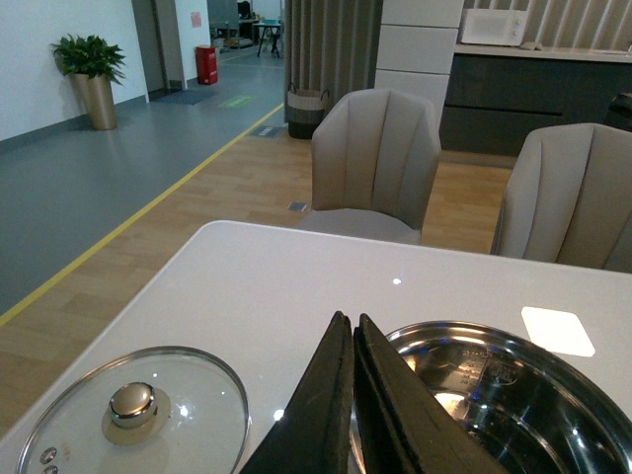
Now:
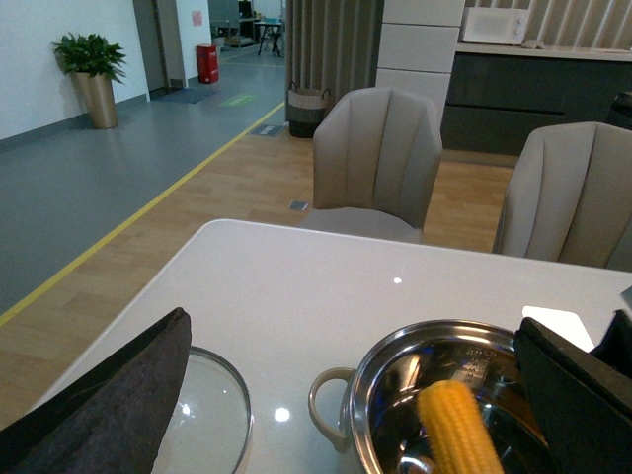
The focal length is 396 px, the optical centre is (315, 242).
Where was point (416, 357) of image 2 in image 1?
[412, 359]
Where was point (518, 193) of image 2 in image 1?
[517, 193]
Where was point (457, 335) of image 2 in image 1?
[453, 336]
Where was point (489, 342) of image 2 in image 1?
[485, 343]
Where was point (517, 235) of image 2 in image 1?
[516, 236]
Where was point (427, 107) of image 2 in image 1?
[425, 108]
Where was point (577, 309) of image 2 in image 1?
[576, 310]
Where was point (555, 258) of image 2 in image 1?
[553, 259]
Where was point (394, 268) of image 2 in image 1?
[393, 269]
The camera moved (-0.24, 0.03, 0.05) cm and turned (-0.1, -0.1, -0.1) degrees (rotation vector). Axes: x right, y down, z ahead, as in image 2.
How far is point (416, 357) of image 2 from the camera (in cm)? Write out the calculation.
Same point in image 1: (412, 359)
Lens distortion: small
Corrected for the turn = (412, 359) rotated by (0.1, 0.1, 0.1) degrees = (412, 358)
Parallax in x = 412 - 416 = -4 px, too small to triangulate
Estimated depth ≈ 39.3 cm
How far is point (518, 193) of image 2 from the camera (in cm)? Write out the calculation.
Same point in image 1: (517, 193)
Lens distortion: small
Corrected for the turn = (517, 193) rotated by (0.1, 0.1, 0.1) degrees = (518, 193)
Parallax in x = 518 - 518 = 0 px, too small to triangulate
Estimated depth ≈ 107.7 cm
